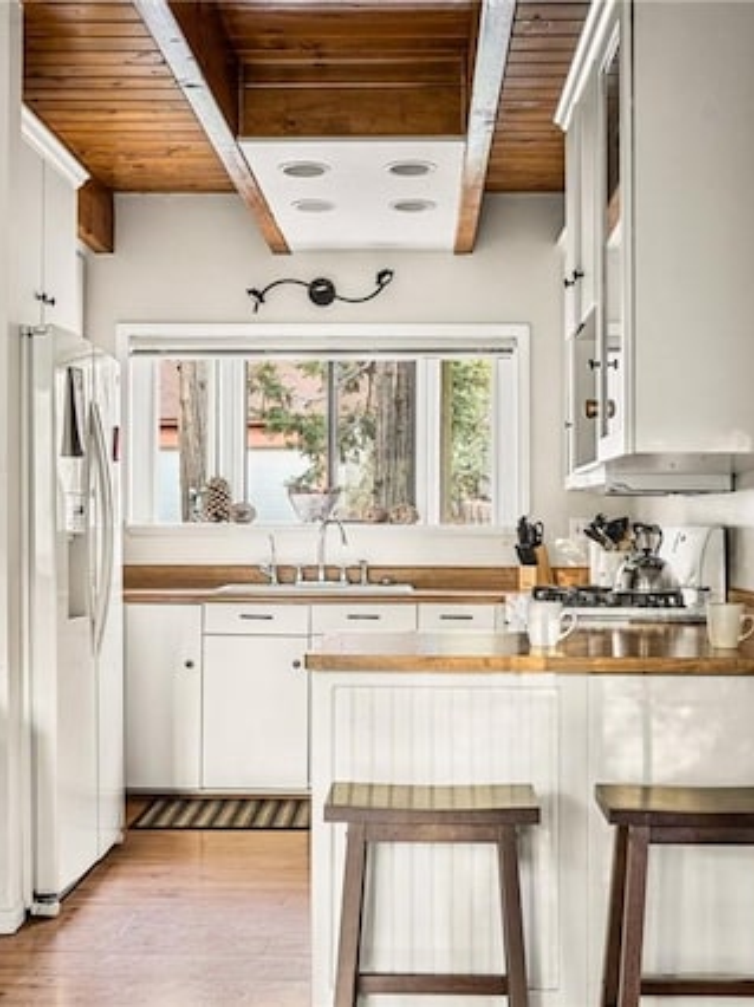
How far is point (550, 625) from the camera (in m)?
2.840
